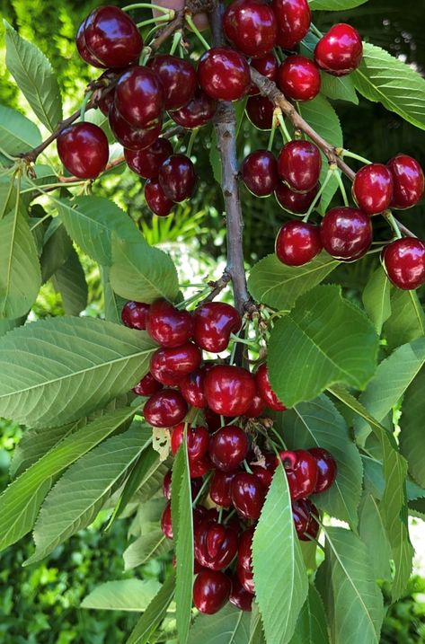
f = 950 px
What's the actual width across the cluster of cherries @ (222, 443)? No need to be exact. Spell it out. eight centimetres
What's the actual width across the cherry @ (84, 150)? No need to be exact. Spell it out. two centimetres
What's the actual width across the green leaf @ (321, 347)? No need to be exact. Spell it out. five centimetres
